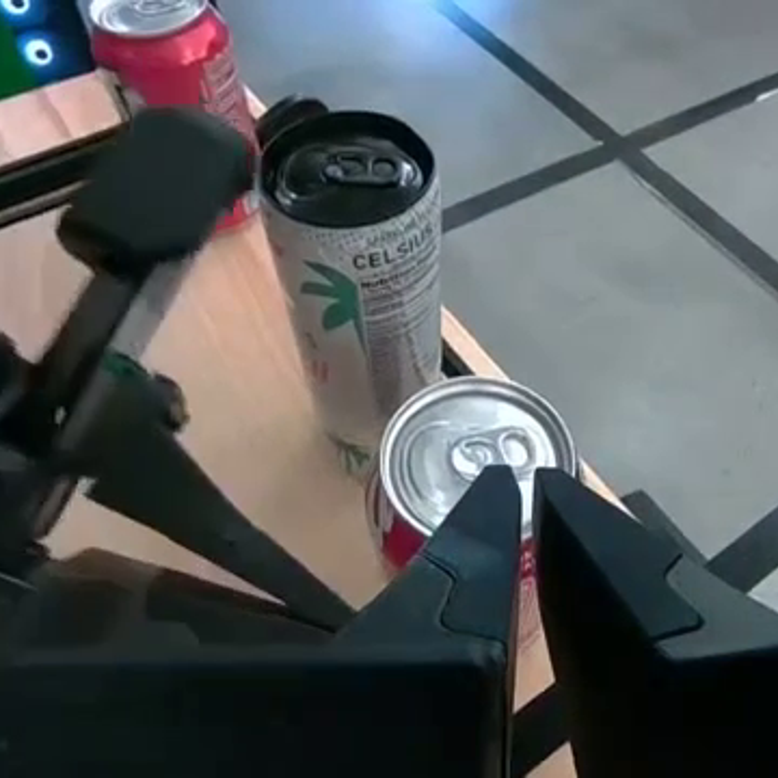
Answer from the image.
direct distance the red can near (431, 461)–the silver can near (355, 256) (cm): 6.5
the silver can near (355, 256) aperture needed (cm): 5.0
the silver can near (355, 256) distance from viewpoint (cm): 20.8
